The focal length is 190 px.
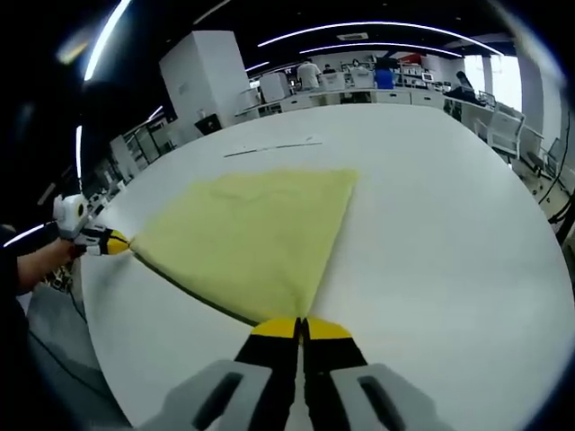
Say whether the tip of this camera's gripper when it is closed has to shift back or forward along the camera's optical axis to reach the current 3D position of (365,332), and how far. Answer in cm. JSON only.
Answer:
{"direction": "back", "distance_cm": 2.1}

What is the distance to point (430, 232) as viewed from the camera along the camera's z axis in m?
0.149

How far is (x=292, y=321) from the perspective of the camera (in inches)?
3.95

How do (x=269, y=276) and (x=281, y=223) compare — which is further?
(x=281, y=223)

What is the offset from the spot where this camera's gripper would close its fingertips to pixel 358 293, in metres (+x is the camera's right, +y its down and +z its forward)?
(0.035, -0.007, 0.002)

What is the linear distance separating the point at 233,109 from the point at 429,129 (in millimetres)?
2445

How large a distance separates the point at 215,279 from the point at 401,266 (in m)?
0.165

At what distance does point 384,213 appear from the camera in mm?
182

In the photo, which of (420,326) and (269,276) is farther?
(269,276)

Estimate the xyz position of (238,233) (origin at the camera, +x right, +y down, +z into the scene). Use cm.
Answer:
(-6.5, 0.6, 20.3)

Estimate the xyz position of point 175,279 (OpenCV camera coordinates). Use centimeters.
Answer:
(-13.6, 5.7, 17.6)

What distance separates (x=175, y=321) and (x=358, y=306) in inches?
6.56

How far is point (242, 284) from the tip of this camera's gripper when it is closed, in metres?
0.064

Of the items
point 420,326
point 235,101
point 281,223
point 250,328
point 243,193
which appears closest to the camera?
point 420,326

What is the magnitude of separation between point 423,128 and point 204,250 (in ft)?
1.793

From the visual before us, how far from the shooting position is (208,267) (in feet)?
0.576

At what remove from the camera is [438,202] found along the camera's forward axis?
172 millimetres

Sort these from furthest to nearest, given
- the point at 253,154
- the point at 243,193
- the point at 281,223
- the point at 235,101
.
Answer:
the point at 235,101 > the point at 253,154 > the point at 243,193 > the point at 281,223

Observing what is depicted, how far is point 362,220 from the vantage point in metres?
0.182

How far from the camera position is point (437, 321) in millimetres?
93

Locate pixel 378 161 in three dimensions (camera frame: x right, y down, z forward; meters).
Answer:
(0.129, -0.107, 0.266)

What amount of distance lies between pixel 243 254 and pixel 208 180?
0.285m

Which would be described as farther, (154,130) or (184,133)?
(154,130)

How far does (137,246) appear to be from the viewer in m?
0.244

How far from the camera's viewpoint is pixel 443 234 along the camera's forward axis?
0.465 feet

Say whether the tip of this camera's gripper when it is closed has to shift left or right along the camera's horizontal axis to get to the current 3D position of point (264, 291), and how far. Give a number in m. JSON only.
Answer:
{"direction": "left", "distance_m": 0.037}

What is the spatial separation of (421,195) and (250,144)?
1.624 ft
